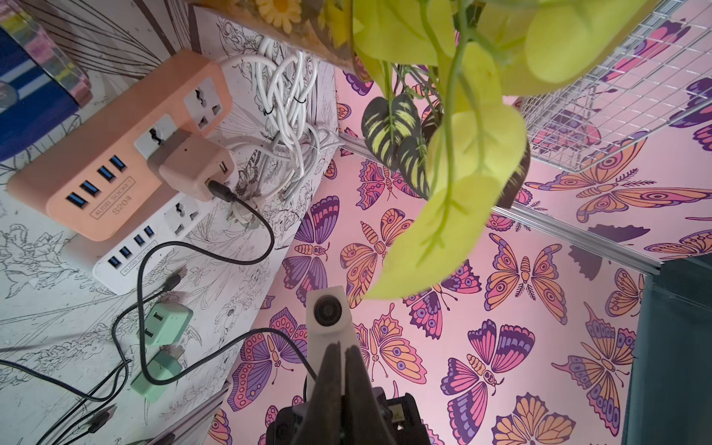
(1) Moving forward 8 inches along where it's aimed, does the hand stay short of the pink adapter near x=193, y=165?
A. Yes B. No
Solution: B
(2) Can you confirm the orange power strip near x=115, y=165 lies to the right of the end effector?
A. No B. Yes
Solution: A
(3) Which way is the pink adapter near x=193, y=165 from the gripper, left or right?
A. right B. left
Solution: B
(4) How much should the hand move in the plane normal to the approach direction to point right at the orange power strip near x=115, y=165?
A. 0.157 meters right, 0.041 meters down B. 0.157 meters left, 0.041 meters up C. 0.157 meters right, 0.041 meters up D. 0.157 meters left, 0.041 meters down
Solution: B
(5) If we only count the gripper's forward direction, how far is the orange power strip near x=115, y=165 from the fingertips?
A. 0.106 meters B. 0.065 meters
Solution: A
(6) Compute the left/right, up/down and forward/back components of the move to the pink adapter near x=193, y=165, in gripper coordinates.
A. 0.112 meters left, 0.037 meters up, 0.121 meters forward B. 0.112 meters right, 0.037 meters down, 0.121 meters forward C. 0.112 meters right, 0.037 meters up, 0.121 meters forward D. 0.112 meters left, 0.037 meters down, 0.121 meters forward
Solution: A
